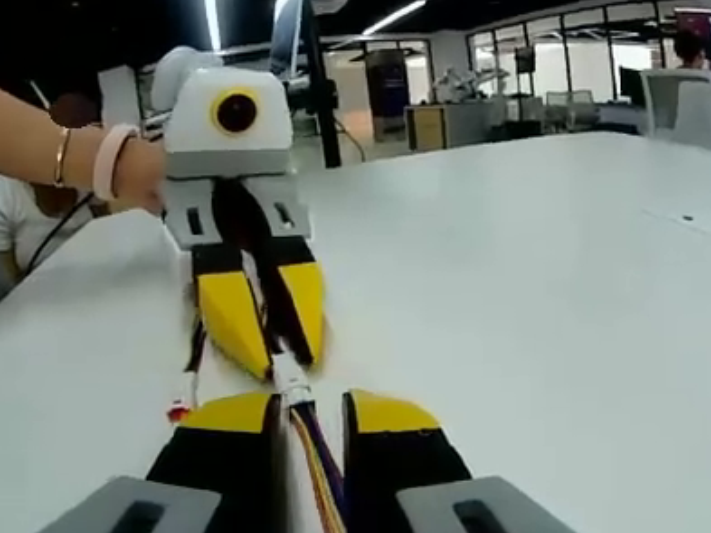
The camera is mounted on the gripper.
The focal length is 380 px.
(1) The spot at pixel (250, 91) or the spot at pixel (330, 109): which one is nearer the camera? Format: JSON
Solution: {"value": "spot at pixel (250, 91)"}
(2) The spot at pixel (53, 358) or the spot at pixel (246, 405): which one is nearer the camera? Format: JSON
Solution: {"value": "spot at pixel (246, 405)"}
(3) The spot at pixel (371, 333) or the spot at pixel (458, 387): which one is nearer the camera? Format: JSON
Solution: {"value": "spot at pixel (458, 387)"}
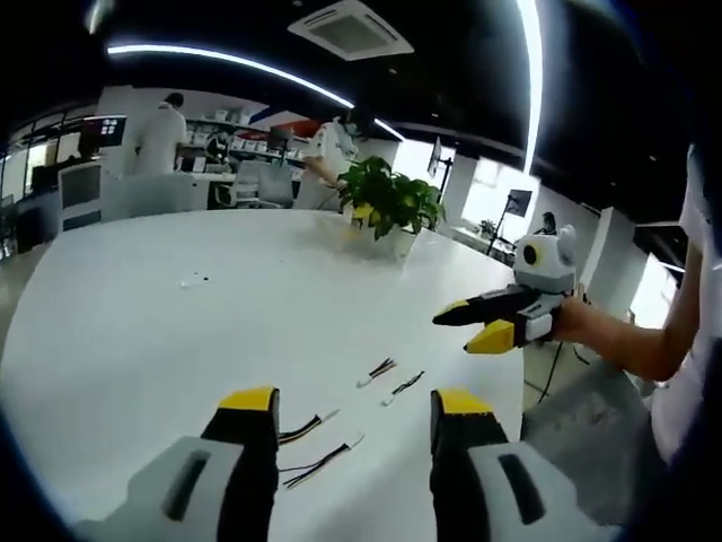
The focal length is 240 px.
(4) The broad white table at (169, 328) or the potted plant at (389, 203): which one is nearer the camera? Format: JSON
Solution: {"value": "broad white table"}
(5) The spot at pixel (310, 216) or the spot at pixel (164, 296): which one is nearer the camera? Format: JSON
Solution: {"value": "spot at pixel (164, 296)"}
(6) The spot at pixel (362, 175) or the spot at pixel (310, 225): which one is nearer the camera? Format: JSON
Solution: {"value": "spot at pixel (362, 175)"}
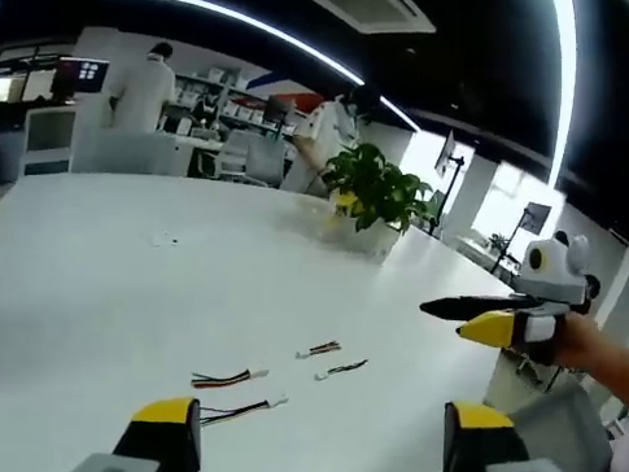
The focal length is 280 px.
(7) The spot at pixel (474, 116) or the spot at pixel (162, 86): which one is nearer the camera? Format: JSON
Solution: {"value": "spot at pixel (162, 86)"}
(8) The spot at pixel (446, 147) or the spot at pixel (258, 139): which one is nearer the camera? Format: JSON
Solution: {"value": "spot at pixel (446, 147)"}
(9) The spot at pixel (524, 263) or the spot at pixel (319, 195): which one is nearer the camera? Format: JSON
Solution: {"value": "spot at pixel (524, 263)"}
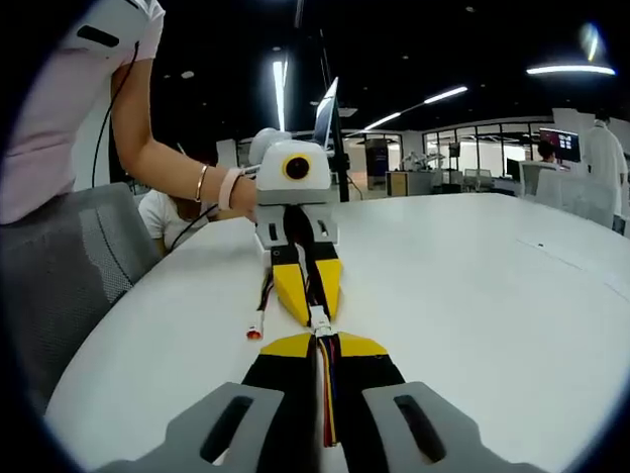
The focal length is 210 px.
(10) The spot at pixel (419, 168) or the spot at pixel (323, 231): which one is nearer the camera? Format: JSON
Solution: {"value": "spot at pixel (323, 231)"}
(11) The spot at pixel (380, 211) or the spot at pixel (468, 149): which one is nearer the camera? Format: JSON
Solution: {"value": "spot at pixel (380, 211)"}
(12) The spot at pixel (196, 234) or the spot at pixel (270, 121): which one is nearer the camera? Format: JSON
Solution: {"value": "spot at pixel (196, 234)"}
